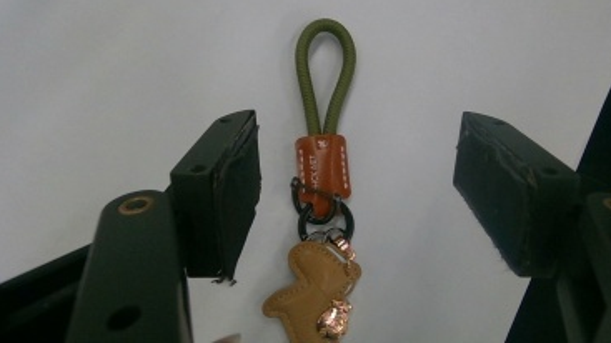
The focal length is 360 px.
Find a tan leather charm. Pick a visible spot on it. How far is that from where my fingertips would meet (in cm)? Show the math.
Where the fingertips would meet: at (352, 127), depth ≈ 10.8 cm
Tan leather charm: at (322, 159), depth ≈ 18.0 cm
Ahead = object depth − fingertip depth = 18.0 − 10.8 = 7.2 cm
Right of the fingertips ≈ -1.2 cm
Down from the fingertips ≈ 1.2 cm
Total distance = √(ahead² + right² + down²) = √(7.2² + (-1.2)² + 1.2²) = 7.4 cm
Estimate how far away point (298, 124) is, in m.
0.194
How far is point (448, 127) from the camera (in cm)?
20.5
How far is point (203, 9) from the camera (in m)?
0.198
